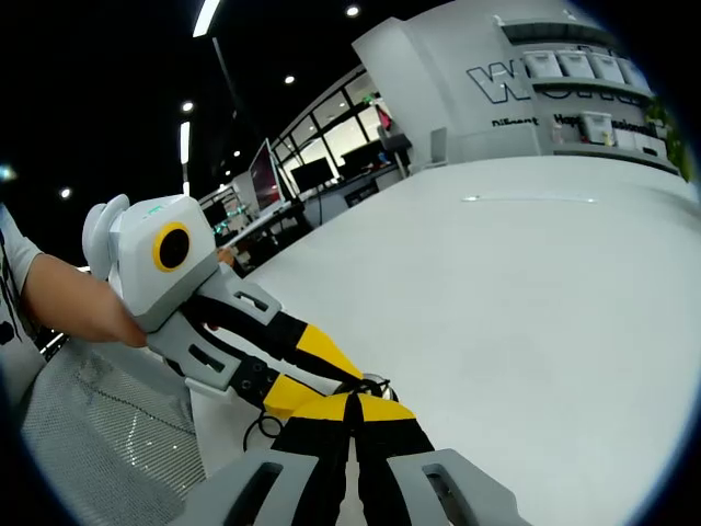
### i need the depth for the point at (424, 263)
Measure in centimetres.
Approximately 26.7 centimetres.

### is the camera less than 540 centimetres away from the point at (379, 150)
Yes.

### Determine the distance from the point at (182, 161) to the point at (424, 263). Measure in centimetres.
Approximately 406.9 centimetres.

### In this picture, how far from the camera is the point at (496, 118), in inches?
Approximately 49.4 inches.

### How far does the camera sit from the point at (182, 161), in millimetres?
Approximately 2591 millimetres.

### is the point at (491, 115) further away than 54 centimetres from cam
Yes.

